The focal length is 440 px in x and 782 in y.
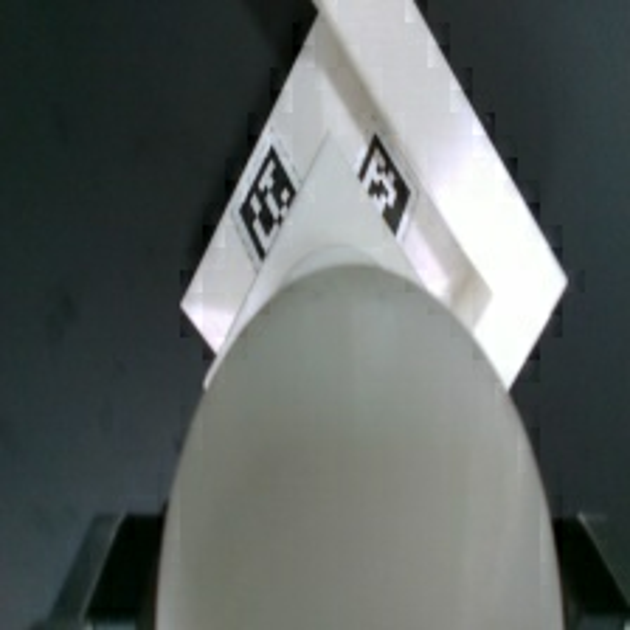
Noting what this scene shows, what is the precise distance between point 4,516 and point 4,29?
12.2 cm

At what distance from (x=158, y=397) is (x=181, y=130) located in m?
0.07

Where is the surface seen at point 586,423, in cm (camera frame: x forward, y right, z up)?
(20.8, 12.4, -3.0)

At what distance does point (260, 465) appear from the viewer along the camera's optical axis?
6.7cm

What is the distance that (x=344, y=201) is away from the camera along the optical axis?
0.406ft

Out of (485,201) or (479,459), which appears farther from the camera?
(485,201)

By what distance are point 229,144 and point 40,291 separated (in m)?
0.09

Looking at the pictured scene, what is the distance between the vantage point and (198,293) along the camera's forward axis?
0.582ft

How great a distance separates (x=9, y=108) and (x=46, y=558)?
0.380ft

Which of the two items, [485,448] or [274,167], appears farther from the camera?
[274,167]

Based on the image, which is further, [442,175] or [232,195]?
[232,195]

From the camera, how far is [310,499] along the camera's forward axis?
2.59 inches

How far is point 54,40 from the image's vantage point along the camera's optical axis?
0.17m

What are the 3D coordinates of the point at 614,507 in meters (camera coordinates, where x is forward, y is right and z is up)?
(0.215, 0.143, -0.054)

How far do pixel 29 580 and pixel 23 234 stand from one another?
0.10 meters

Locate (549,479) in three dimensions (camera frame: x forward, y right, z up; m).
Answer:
(0.212, 0.109, -0.045)

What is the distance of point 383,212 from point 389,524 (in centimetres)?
11.1

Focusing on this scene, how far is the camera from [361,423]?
6.8cm

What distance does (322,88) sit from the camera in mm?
165

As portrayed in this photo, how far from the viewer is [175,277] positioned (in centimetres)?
19.0

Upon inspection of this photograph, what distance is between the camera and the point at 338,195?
12.4 centimetres

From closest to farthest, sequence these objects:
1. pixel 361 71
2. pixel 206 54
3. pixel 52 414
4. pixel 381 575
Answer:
pixel 381 575 < pixel 361 71 < pixel 206 54 < pixel 52 414

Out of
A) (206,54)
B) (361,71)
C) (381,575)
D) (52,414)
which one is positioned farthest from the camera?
(52,414)
